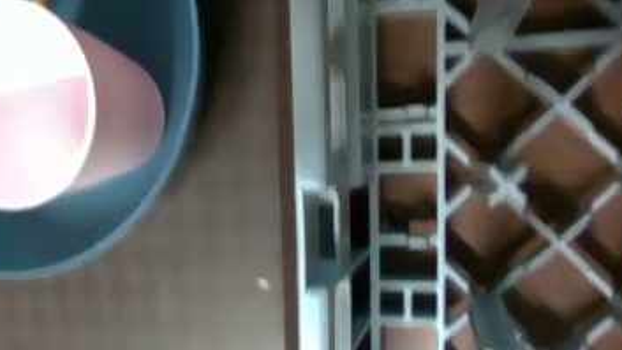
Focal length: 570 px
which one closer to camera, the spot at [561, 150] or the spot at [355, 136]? spot at [355, 136]
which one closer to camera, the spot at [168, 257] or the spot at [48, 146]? spot at [48, 146]
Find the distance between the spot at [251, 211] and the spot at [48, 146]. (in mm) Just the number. 98
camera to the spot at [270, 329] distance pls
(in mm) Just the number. 275
